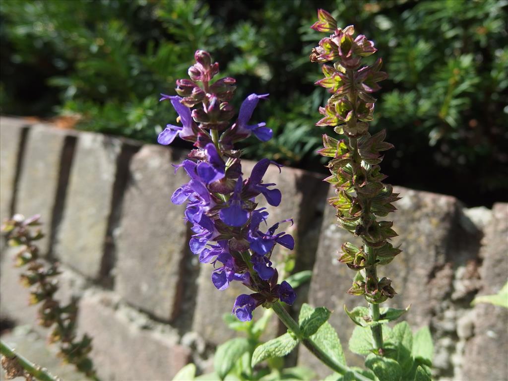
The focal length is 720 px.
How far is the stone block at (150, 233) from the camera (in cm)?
45.6
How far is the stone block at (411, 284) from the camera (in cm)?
38.5
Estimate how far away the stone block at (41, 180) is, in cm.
51.6
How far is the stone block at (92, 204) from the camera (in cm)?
49.0
